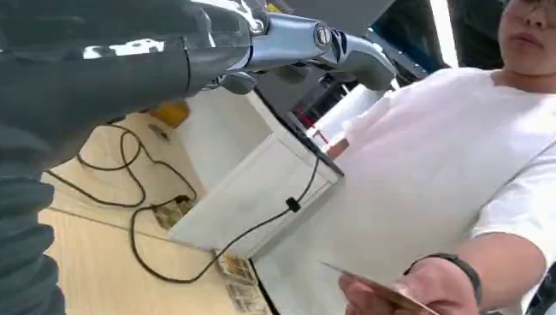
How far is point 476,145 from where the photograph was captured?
0.634 metres

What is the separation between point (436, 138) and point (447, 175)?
0.081 meters

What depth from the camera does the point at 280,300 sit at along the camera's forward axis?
74.3cm

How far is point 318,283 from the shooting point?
71.4 cm

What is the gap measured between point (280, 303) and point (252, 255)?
11.1cm

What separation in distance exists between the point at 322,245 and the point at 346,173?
151mm

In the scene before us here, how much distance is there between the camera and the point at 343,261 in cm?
69.4

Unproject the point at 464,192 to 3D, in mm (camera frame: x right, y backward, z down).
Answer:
(319, -618, 59)

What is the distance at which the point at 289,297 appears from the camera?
0.736 m

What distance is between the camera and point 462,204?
0.616 m

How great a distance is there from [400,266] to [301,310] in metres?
0.217

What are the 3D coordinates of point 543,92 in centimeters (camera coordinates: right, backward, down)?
(48.2, -64.9, -11.7)

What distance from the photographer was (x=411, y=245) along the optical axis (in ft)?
2.090

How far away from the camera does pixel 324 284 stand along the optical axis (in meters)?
0.708

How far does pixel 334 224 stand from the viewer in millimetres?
723

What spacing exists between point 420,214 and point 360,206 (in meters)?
0.111

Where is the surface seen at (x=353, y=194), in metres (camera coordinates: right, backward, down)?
(0.148, -0.718, 0.072)

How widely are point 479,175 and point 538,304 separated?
1.377 metres
